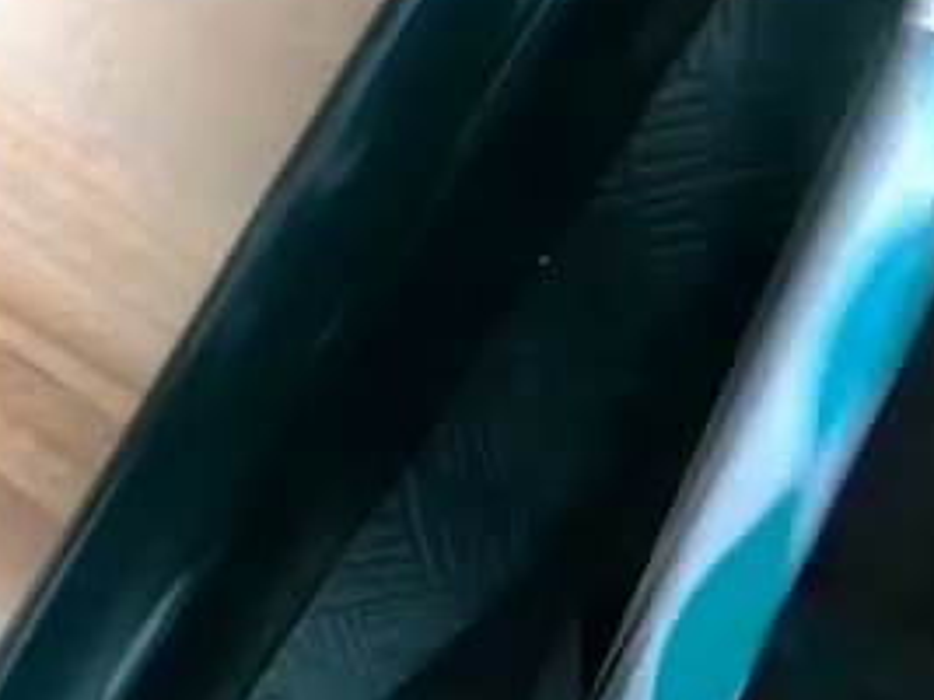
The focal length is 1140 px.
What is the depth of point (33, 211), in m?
0.095
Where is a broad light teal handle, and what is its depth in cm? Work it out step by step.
Location: (851, 302)
Edges: (679, 497), (806, 555)
Size in pixels = √((806 − 679)² + (555 − 497)²) = 140 px
True size ≈ 1.1 cm
Distance = focal length × true size / size in pixels = 1140 × 1.1 / 140 = 9.0 cm
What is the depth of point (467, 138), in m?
0.089
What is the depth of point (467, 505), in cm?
10.2
